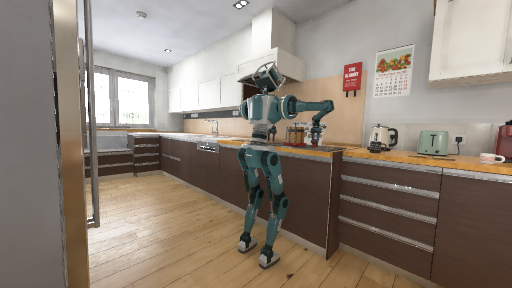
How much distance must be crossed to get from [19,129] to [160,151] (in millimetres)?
3734

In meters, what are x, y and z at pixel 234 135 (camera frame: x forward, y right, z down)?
(3.482, -0.404, -0.160)

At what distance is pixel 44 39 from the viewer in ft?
1.93

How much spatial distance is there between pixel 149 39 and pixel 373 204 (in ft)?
12.67

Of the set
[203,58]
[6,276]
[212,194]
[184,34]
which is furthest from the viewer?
[203,58]

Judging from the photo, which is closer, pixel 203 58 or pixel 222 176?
pixel 222 176

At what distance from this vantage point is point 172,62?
13.724 feet

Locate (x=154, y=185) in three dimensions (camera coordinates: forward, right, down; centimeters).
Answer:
(331.3, -181.5, 74.2)

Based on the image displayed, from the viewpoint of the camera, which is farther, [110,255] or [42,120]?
[110,255]

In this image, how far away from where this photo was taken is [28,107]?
0.57 meters

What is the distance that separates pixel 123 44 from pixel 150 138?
1767 mm

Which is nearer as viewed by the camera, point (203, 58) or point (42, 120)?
point (42, 120)

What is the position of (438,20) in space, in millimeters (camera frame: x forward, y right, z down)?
(1335, 1315, -890)

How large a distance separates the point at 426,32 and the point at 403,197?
4.846 ft

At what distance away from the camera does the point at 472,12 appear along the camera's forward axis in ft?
4.04

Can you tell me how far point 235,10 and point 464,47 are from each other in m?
2.18

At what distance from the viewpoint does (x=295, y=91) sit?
2562 millimetres

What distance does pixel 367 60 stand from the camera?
195.7 cm

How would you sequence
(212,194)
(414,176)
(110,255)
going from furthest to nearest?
1. (212,194)
2. (110,255)
3. (414,176)

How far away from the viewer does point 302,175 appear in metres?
1.63

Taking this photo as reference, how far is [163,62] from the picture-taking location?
420.2 centimetres

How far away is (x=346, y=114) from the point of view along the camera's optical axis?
211.1 cm

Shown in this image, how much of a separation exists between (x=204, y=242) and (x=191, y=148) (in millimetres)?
1681
